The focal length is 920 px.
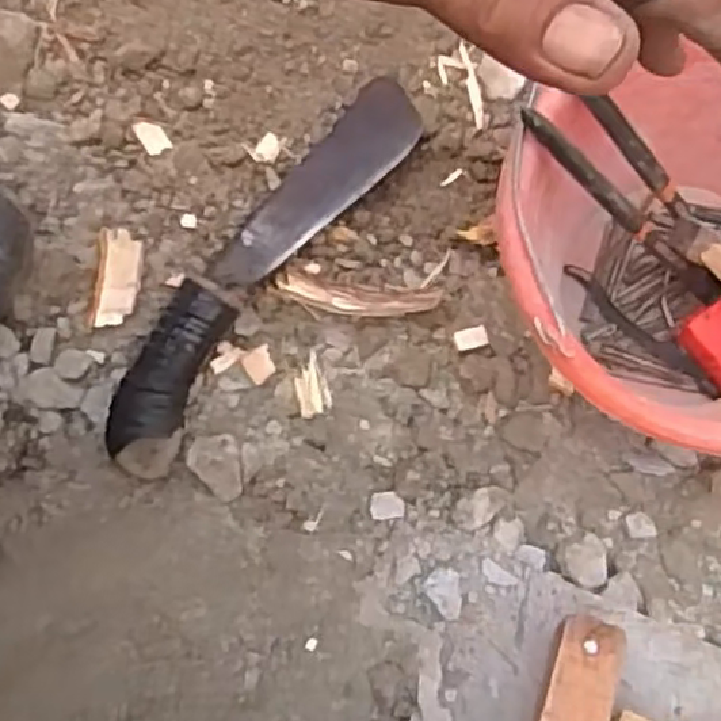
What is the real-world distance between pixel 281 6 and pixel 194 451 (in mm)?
330

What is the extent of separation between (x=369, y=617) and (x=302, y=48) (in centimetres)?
40.6

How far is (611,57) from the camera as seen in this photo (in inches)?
7.74

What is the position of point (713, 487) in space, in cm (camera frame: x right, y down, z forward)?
(22.8, 8.2, 57.8)

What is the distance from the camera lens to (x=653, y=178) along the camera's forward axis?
0.54 metres

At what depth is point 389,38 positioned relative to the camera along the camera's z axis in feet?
2.19

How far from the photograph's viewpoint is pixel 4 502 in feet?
2.02

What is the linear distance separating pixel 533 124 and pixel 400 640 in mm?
314

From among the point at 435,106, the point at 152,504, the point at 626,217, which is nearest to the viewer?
the point at 626,217

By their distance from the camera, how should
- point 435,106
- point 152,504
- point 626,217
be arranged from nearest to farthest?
1. point 626,217
2. point 152,504
3. point 435,106

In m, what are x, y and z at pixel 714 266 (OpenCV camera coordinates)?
(0.214, -0.057, 0.538)

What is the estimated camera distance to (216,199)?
667 mm

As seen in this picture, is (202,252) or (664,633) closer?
(664,633)

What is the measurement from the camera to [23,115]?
684 millimetres

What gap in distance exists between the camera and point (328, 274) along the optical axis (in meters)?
0.64

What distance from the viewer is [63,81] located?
0.69 meters

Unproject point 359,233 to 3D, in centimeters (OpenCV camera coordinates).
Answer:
(0.0, -9.0, 64.8)

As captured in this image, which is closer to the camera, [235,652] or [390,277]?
[235,652]

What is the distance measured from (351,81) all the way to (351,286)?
15.6cm

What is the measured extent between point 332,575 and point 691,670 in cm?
22.7

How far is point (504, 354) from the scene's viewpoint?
0.62 meters

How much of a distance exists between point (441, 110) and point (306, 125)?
0.326ft

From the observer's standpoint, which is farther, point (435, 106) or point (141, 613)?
point (435, 106)
